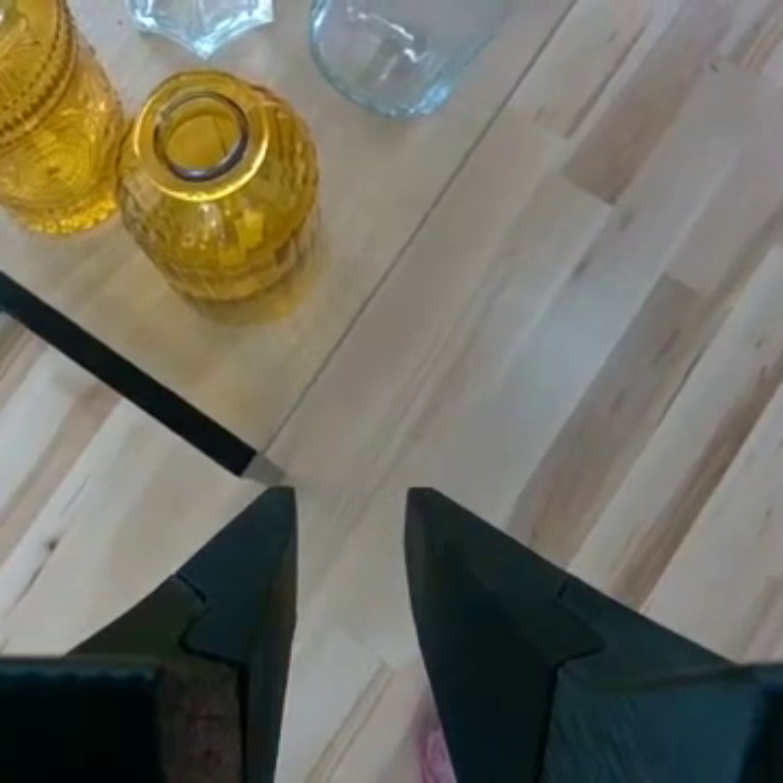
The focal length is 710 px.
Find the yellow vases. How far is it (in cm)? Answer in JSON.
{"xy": [216, 185], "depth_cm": 18.3}
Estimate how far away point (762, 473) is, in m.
0.39
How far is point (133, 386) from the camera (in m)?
0.24
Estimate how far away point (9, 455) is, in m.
0.42
